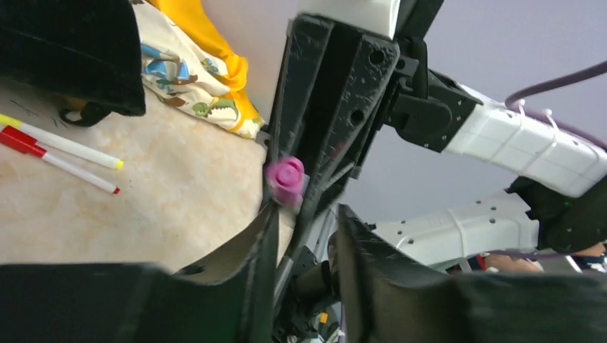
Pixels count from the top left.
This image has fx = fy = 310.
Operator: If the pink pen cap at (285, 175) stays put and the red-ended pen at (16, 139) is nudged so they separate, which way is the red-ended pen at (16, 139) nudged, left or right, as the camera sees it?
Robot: left
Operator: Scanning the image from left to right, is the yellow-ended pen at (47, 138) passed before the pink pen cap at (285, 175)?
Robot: yes
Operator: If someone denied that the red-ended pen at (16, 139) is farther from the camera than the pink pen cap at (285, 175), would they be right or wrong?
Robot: wrong
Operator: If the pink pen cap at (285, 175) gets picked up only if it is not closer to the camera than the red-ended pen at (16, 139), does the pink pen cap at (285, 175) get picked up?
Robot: no
